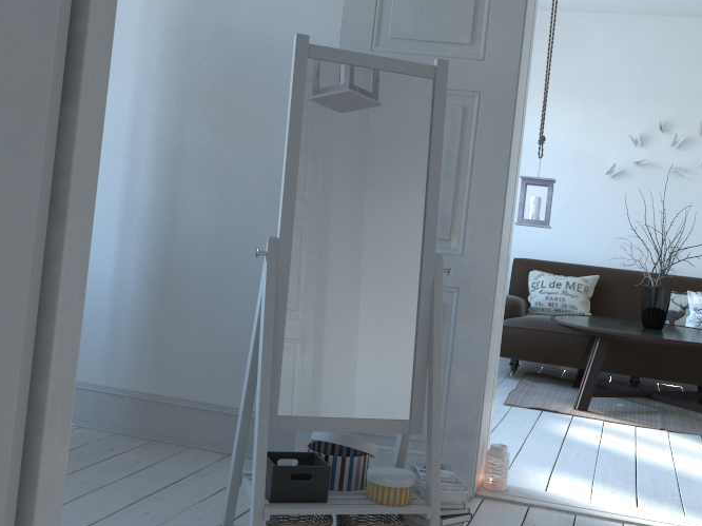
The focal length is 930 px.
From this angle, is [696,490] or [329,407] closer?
[329,407]

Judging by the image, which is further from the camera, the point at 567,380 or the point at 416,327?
the point at 567,380

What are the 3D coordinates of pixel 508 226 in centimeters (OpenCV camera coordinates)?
(61, -14, 359)

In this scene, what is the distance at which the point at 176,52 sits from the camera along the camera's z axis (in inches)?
151

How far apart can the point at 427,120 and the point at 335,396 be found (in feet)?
2.87

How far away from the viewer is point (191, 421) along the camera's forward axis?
12.5 feet

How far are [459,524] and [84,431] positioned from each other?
1740mm

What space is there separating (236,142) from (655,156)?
4.34 metres

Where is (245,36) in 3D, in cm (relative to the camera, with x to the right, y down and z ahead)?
(-43, -91, 375)

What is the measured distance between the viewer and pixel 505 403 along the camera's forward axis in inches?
216

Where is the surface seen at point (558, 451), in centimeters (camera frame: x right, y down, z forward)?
(97, 88, 439)

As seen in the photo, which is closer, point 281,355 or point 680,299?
point 281,355

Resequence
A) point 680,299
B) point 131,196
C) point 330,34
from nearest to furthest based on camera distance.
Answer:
point 330,34
point 131,196
point 680,299

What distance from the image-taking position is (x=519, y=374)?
677cm

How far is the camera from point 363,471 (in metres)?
2.81

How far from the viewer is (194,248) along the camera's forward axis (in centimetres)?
382

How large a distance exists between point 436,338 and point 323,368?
354mm

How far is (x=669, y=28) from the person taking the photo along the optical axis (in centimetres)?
703

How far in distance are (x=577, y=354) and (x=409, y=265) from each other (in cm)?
380

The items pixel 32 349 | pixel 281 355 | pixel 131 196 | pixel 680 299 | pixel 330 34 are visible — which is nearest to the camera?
pixel 32 349

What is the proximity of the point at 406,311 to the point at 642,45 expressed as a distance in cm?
511

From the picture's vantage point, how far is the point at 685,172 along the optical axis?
701cm

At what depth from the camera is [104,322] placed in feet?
12.9
